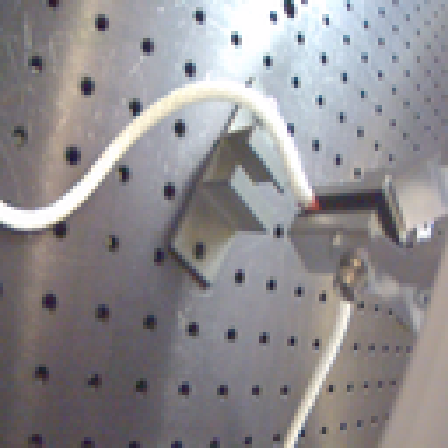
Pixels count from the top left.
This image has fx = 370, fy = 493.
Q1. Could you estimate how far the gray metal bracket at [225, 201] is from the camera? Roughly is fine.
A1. Roughly 176 mm from the viewpoint.

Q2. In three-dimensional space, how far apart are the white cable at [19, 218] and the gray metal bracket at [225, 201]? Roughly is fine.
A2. I'd say 94 mm.

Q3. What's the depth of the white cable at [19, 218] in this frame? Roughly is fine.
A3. About 129 mm.

